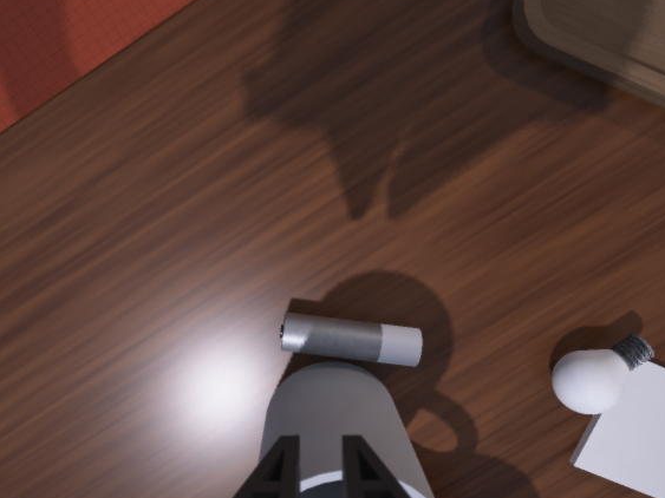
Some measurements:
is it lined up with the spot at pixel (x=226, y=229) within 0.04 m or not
No
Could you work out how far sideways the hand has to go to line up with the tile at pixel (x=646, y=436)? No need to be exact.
Right: 0.17 m
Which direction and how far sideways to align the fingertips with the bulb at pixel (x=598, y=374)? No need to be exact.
Right: 0.13 m
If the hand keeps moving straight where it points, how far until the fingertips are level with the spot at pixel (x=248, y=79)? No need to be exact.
0.13 m
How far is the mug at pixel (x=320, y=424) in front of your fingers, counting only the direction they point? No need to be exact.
0.06 m
